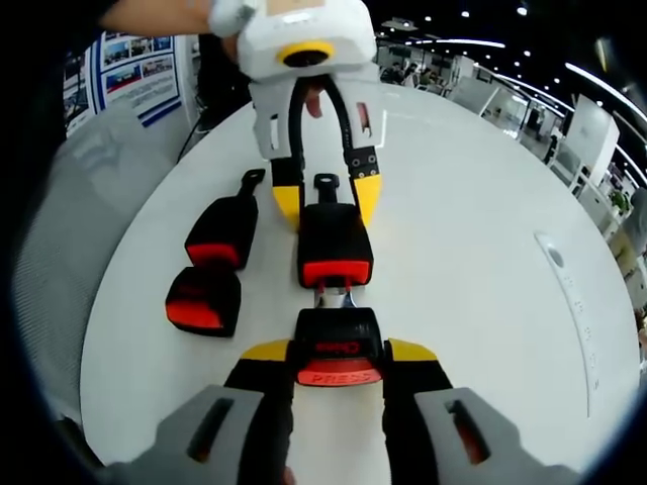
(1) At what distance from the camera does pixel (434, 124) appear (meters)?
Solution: 0.479 m
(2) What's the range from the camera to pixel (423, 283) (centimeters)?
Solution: 16.3 cm
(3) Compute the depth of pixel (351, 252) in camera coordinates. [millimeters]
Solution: 142 mm
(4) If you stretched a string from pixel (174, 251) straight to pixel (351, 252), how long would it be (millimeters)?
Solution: 175 mm
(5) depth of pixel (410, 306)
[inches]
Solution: 5.9 in
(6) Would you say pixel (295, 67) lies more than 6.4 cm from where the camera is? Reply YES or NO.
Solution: YES
